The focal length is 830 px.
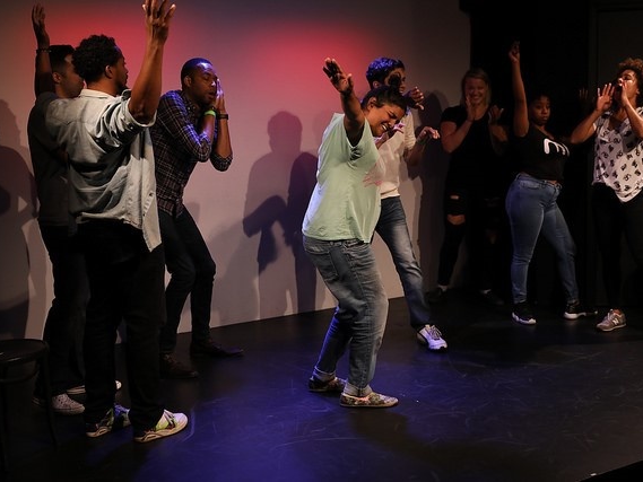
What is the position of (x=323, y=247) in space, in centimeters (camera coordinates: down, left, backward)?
(3, -1, -332)

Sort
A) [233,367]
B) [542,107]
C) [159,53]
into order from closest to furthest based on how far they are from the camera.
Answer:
[159,53]
[233,367]
[542,107]

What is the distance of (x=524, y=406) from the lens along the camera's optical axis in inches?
138

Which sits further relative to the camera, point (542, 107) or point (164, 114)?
point (542, 107)

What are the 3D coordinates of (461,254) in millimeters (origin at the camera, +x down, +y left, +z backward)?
(98, -1013, -6001)

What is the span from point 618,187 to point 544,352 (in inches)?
40.7

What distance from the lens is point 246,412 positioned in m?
3.45

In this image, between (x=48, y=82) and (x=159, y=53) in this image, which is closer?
(x=159, y=53)

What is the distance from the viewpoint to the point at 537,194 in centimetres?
481

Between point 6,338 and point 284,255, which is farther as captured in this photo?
point 284,255

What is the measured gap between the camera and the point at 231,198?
4.87 m

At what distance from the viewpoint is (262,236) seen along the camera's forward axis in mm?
5035

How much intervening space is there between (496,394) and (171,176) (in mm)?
1760

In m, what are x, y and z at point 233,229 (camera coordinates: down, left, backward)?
(-0.07, 0.52, -4.90)

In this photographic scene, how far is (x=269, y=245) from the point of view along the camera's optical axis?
16.6 ft

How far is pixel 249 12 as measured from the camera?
4797 millimetres

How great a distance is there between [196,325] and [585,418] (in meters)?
1.95

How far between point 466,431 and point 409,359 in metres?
1.00

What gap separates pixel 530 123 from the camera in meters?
4.84

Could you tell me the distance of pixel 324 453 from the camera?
302 cm

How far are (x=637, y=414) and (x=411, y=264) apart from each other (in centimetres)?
133

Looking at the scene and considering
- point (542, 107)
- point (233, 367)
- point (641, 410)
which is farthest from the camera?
point (542, 107)

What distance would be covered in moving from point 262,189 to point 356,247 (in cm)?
180
